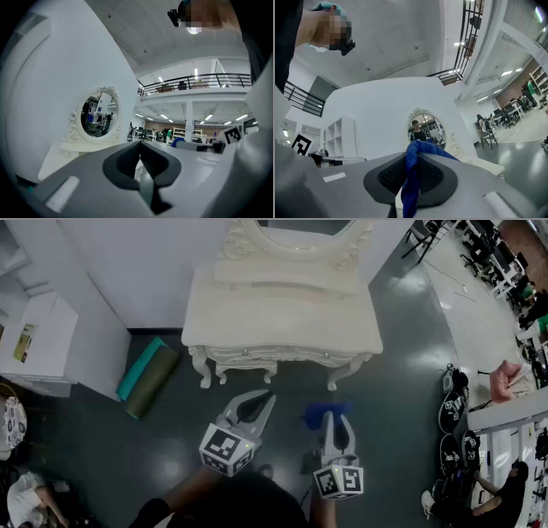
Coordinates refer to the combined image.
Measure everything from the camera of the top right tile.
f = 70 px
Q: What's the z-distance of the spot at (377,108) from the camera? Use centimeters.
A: The camera is 121 cm from the spot at (377,108).
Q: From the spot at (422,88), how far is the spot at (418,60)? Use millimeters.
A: 4434 mm
